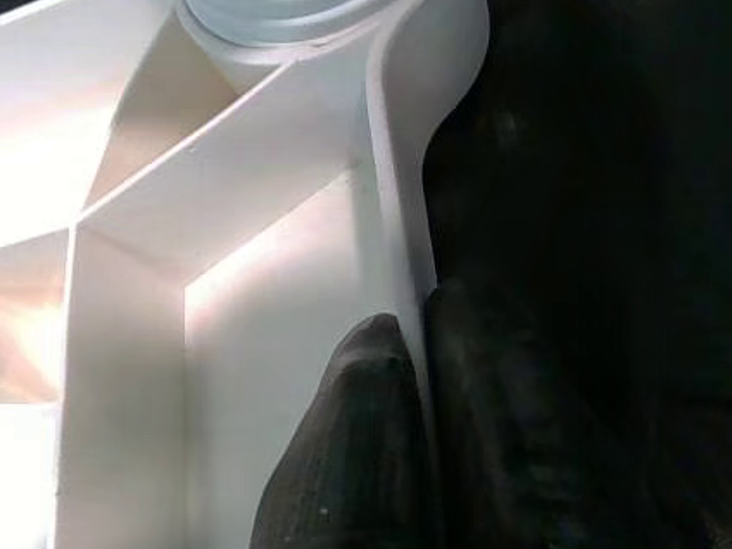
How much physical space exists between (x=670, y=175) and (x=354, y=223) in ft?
0.18

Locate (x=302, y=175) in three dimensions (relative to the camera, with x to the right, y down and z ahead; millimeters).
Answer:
(-12, -19, 134)

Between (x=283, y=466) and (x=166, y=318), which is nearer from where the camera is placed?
(x=283, y=466)

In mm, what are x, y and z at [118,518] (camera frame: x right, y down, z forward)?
(-41, 40, 116)

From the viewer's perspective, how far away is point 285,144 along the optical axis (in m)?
0.13

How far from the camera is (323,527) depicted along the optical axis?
60mm

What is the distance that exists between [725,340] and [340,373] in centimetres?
6.0

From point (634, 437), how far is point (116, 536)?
0.269 feet

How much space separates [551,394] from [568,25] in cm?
8.5

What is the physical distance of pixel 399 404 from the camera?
71mm

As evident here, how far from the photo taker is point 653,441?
100 millimetres

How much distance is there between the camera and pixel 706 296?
10.5 cm

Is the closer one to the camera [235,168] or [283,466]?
[283,466]

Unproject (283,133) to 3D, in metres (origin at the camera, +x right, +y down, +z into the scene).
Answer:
(-0.015, -0.025, 0.124)

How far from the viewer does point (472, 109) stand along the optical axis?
0.417ft

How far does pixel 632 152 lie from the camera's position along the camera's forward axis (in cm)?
11.6

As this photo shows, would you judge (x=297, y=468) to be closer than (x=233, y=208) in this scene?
Yes

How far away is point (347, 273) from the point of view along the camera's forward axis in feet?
0.43

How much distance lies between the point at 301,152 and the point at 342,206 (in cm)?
1.4

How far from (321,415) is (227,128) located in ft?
0.21

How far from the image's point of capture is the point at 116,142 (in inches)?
5.54
